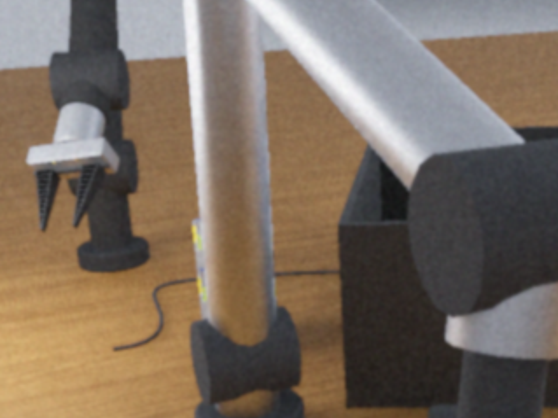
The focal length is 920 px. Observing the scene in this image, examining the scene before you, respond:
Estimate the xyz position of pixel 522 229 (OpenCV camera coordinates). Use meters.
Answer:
(0.124, 0.011, 0.459)

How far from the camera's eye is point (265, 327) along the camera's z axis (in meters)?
0.946

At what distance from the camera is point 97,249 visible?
1627mm

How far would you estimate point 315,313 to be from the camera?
134.7 cm

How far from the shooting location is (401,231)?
3.218ft

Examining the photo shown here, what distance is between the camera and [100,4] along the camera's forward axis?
5.057ft

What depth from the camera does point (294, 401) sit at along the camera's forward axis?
997 mm

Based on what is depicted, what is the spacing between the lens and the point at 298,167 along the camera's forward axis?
2375mm

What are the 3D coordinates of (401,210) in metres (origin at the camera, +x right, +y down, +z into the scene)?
(0.213, 0.003, 1.579)

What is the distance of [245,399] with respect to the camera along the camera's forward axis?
96.0 centimetres

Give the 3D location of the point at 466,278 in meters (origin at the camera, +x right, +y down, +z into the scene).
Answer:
(0.099, 0.037, 0.475)

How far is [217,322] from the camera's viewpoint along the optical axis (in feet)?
3.101
